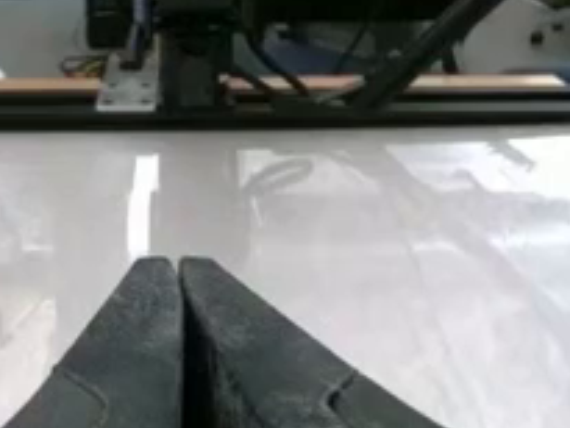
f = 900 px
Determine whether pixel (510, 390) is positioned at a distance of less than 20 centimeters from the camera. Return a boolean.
false

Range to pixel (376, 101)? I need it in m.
about 0.799 meters

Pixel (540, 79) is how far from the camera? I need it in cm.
about 91.1 centimeters

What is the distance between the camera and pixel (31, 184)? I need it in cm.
about 63.6 centimeters

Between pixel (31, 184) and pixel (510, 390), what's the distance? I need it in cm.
about 35.8 centimeters

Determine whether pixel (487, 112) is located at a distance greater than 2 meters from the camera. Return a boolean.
false

